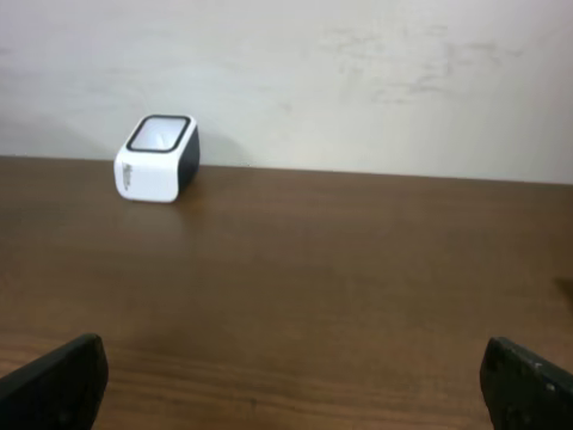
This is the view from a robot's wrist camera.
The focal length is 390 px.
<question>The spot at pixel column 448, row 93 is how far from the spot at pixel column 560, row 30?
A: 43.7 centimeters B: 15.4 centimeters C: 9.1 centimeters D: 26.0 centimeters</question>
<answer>B</answer>
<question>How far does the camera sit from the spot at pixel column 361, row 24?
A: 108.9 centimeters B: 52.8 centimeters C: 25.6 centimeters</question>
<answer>B</answer>
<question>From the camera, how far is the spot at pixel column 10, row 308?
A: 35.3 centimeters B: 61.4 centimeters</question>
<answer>A</answer>
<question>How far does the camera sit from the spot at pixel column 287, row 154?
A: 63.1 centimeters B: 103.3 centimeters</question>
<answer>A</answer>
